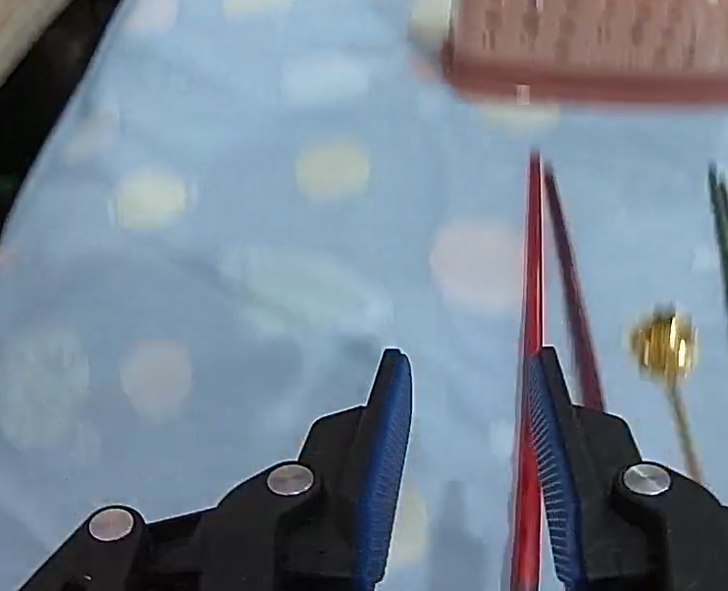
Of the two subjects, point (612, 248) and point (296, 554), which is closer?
point (296, 554)

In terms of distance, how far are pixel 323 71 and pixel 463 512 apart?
244 millimetres

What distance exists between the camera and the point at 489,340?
0.230 metres

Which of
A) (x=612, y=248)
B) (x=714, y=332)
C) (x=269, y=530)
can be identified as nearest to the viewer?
(x=269, y=530)

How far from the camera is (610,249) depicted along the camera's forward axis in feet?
0.822

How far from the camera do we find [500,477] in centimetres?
20.0

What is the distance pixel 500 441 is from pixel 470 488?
0.021 metres

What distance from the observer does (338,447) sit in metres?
0.095

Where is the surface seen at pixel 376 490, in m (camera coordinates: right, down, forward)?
(0.001, 0.029, 0.087)

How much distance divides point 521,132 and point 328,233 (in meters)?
0.116

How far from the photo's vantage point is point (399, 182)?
27.6 centimetres

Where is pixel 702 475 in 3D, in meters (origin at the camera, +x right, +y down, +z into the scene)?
(0.121, 0.072, 0.192)

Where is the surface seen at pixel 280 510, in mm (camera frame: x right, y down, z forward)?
(-12, 29, 78)

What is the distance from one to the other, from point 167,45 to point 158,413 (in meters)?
0.240

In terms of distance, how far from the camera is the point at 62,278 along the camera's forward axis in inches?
9.97

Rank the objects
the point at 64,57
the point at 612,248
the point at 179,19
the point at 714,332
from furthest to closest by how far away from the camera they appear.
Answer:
the point at 64,57 > the point at 179,19 > the point at 612,248 > the point at 714,332

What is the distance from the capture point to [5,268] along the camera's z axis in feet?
0.871

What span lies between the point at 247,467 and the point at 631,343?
0.507 ft

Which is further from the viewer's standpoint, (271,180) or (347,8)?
(347,8)

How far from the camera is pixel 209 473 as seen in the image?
8.09 inches

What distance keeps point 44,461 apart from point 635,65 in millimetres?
338

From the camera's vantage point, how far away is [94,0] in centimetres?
50.1
